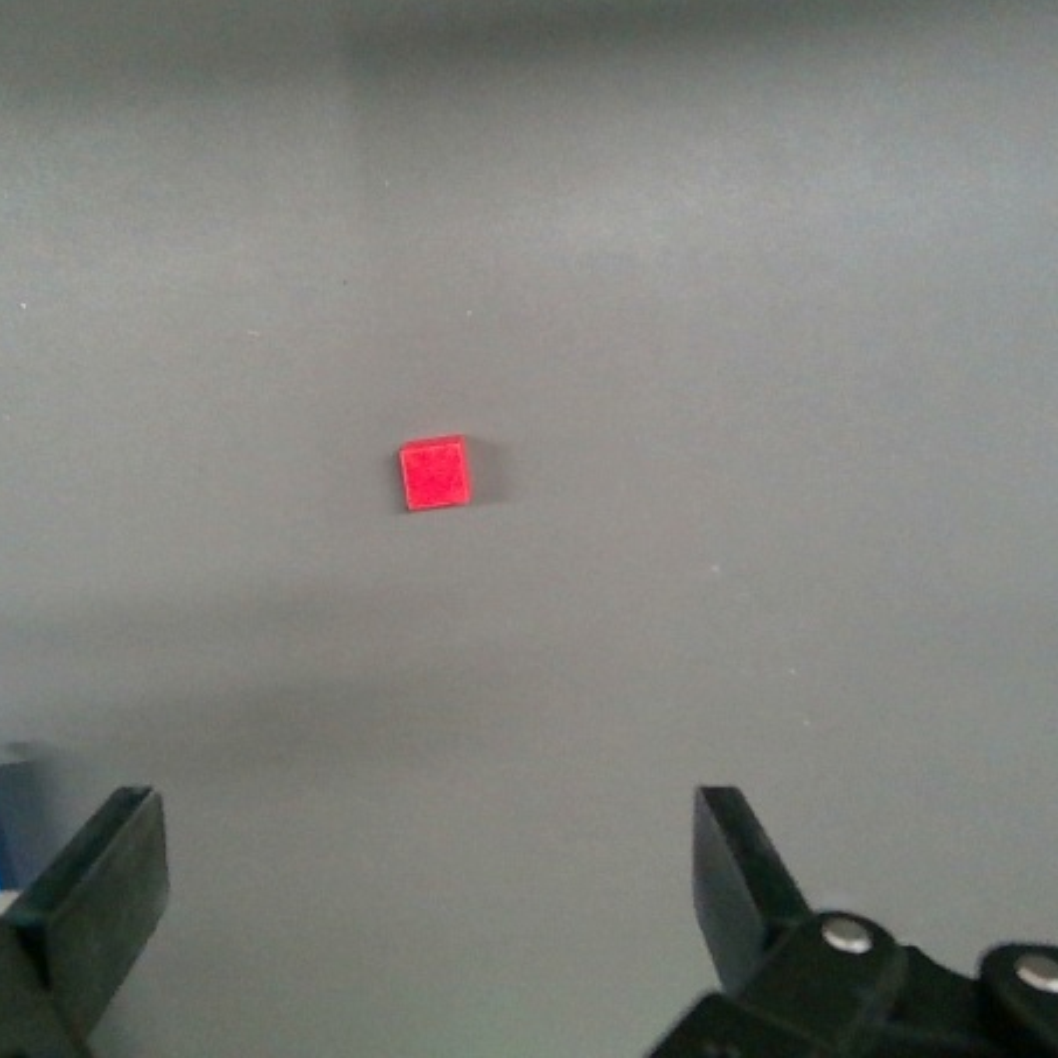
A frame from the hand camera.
How broad is the red cube at (x=435, y=463)? Report lengths in centimetres.
Answer: 4.0 centimetres
Depth to the red cube at (x=435, y=463), please. Report lengths in centimetres.
Answer: 55.3 centimetres
